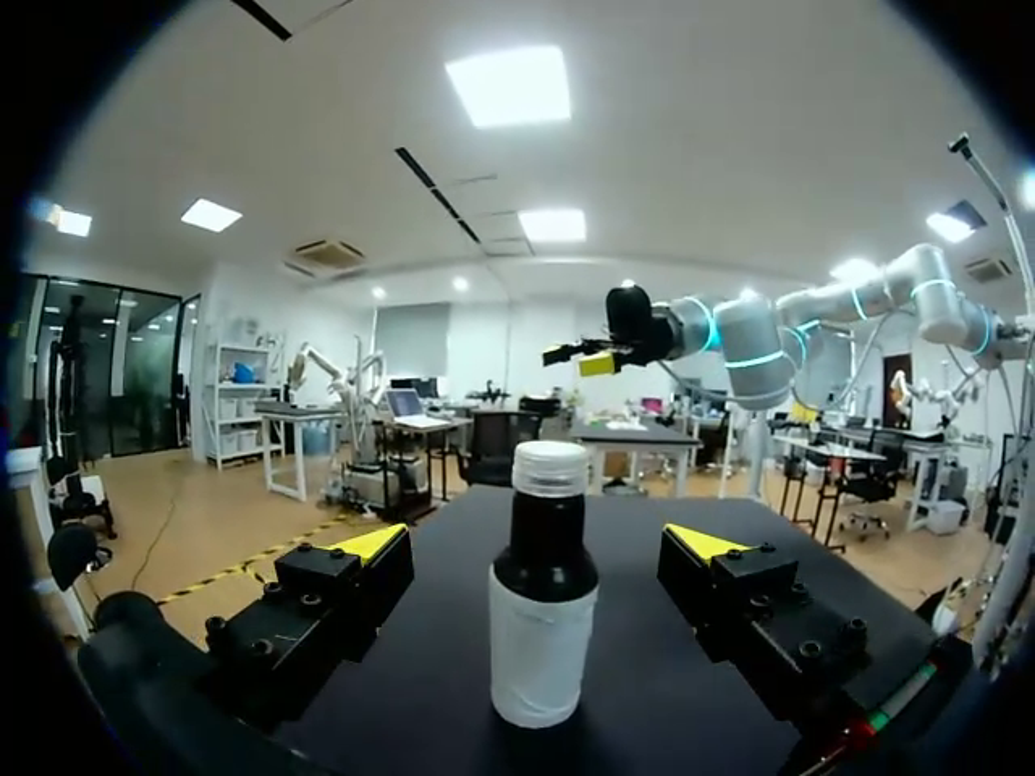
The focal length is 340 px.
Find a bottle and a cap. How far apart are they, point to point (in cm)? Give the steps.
Bottle: pixel (544, 645), depth ~ 14.0 cm
Cap: pixel (550, 468), depth ~ 15.1 cm
Difference across the image ~ 9.4 cm
Depth difference = 15.1 - 14.0 = 1.1 cm
Distance = sqrt(difference across the image**2 + depth difference**2) = sqrt(9.4**2 + 1.1**2) = 9.5 cm
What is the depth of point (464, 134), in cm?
146.6
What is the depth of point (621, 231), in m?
2.58
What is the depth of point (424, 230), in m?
2.60
